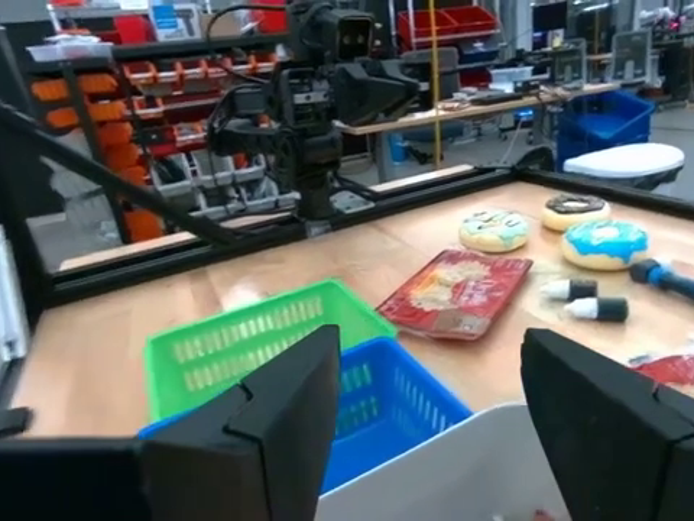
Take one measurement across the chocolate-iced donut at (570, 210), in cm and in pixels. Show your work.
Physical size ≈ 8.0 cm
Edges: (541, 219), (603, 200)
Size in pixels = sqrt((603 - 541)^2 + (219 - 200)^2) = 65 px
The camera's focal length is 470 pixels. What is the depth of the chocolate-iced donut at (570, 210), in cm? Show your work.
Depth = focal length * physical size / size in pixels = 470 * 8.0 / 65 = 57.8 cm
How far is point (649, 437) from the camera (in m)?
0.062
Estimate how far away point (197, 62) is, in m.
2.007
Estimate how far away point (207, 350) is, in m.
0.366
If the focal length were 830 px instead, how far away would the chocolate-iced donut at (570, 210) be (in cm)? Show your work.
Depth = focal length * physical size / size in pixels = 830 * 8.0 / 65 = 102.2 cm
